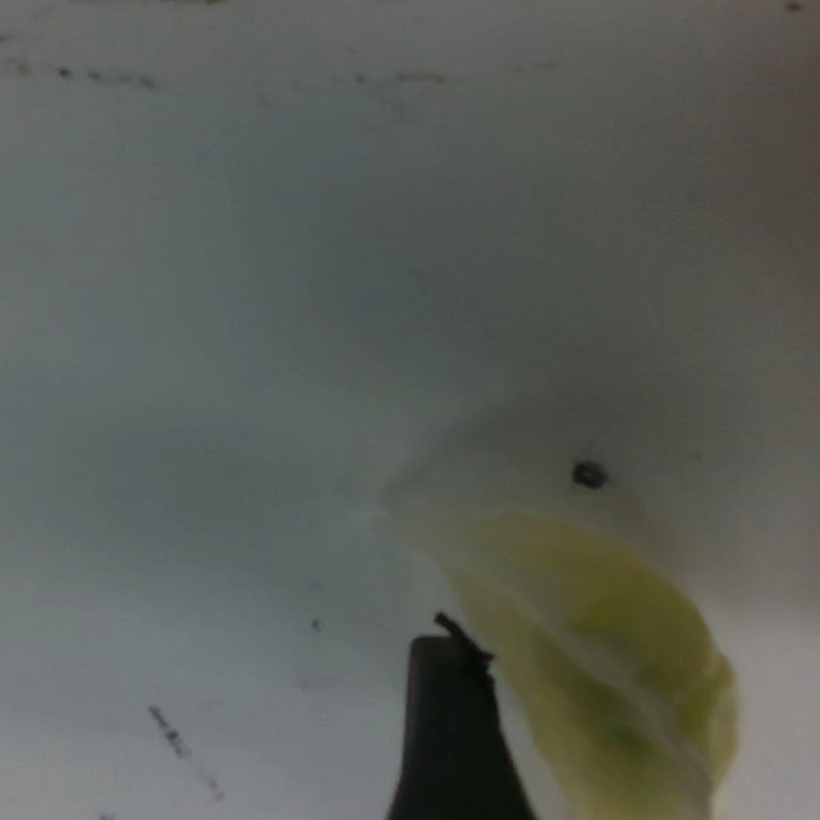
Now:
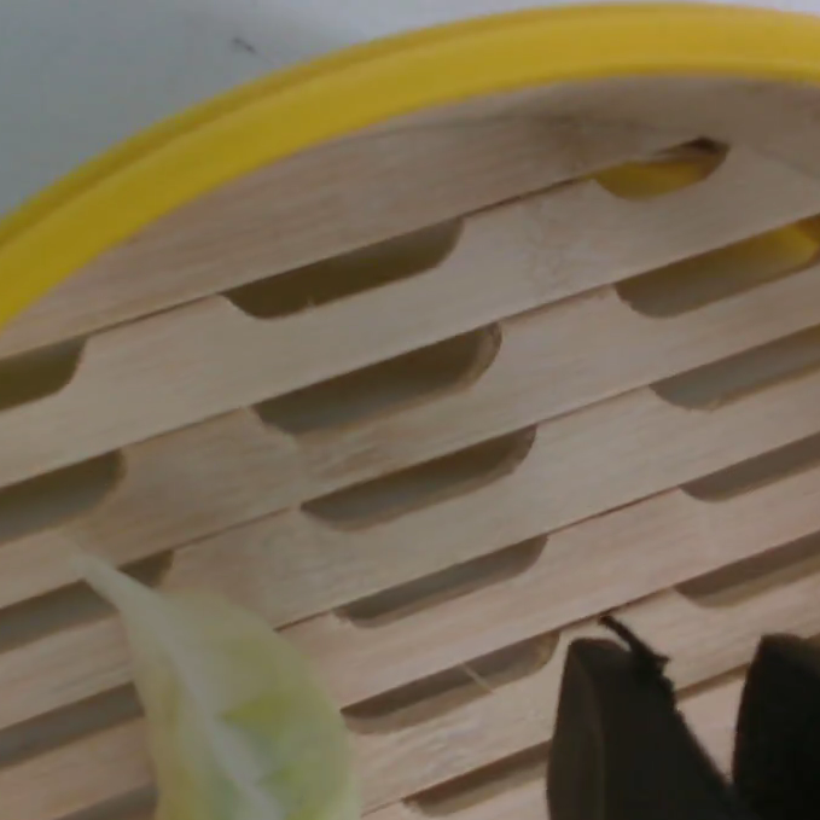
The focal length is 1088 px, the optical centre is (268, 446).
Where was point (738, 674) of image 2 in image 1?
on the gripper
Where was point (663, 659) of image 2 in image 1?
on the gripper
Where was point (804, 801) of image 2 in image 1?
on the gripper
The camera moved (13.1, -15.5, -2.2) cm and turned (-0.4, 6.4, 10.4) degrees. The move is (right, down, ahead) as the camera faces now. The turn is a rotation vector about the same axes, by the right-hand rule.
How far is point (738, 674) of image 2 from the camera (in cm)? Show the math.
In image 1: it moves with the camera, so can't triangulate
Estimated depth ~ 15.1 cm
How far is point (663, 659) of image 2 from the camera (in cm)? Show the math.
In image 1: it moves with the camera, so can't triangulate
Estimated depth ~ 14.1 cm
